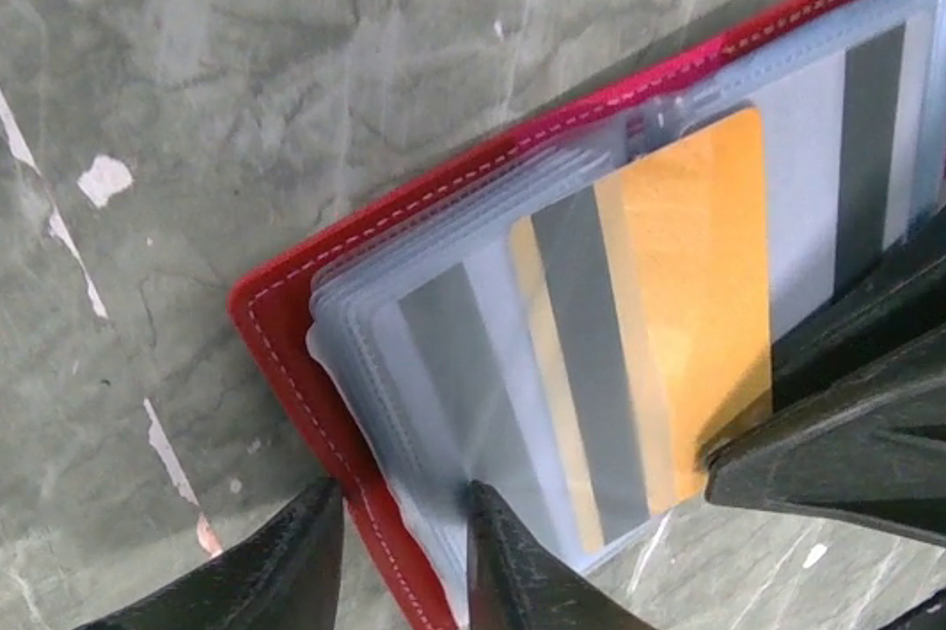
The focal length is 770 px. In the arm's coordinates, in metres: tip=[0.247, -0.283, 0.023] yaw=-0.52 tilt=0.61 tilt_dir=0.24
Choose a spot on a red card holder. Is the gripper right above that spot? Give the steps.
Red card holder: at (268, 299)
Where the gripper would land: (405, 495)
Offset right in the picture ≈ -0.021 m
Offset up in the picture ≈ 0.041 m
Picture right, in the arm's axes = (cos(yaw), sin(yaw)) = (cos(-0.52), sin(-0.52)) = (0.868, -0.497)
Picture up, in the arm's axes = (-sin(yaw), cos(yaw)) = (0.497, 0.868)
Move = offset right * picture right + offset up * picture up = -0.021 * (0.868, -0.497) + 0.041 * (0.497, 0.868) = (0.002, 0.046) m
Target = tip + move = (0.247, -0.283) + (0.002, 0.046) = (0.249, -0.237) m
Length of the move = sqrt(0.002^2 + 0.046^2) = 0.046 m
Lined up (within 0.02 m)? 0.046 >= 0.02, so no
